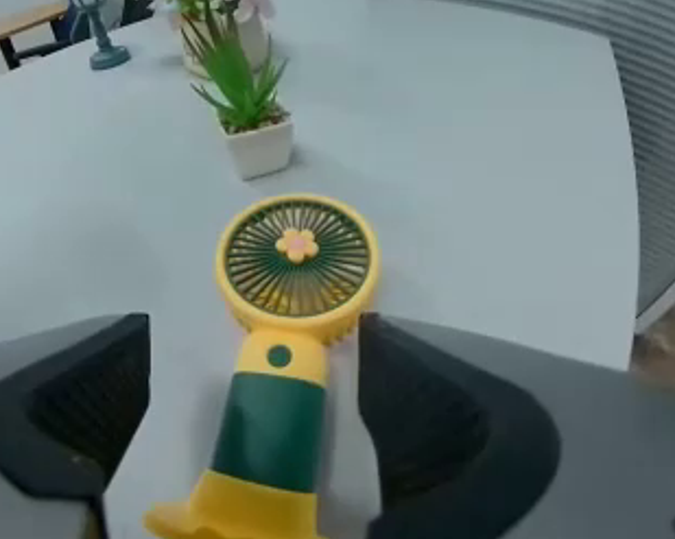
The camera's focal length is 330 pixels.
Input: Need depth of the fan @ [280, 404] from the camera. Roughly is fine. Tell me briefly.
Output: Depth: 12 cm.
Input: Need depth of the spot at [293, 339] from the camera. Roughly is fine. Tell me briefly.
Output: Depth: 13 cm.
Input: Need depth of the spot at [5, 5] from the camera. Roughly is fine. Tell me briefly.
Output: Depth: 133 cm.
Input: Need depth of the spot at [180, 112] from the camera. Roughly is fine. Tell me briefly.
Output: Depth: 30 cm.
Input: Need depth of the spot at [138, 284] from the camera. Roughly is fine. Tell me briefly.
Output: Depth: 18 cm.
